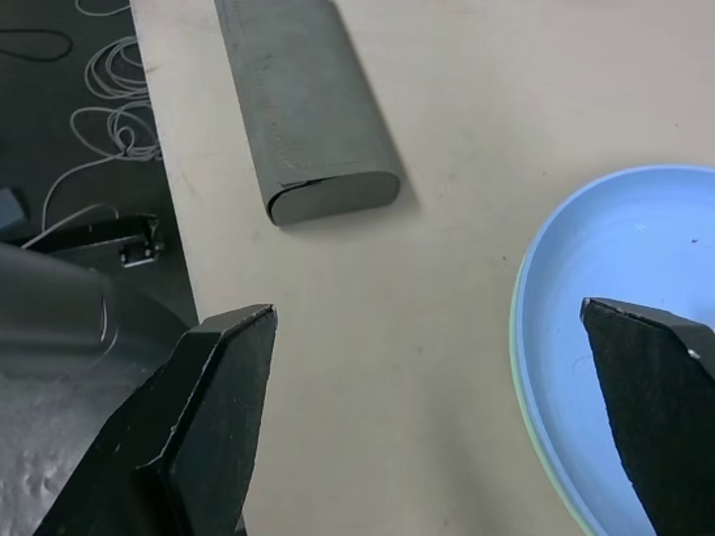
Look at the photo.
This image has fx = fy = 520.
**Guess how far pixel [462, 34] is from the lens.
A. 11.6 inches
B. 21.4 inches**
A.

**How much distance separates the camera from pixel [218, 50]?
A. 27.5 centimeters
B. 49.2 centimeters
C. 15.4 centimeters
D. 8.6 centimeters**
A.

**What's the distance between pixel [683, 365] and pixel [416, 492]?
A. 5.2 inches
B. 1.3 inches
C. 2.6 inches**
A.

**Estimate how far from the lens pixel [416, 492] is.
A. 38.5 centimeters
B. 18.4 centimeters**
B.

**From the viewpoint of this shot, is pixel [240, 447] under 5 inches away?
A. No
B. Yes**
B.

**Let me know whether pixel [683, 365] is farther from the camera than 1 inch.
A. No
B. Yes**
B.

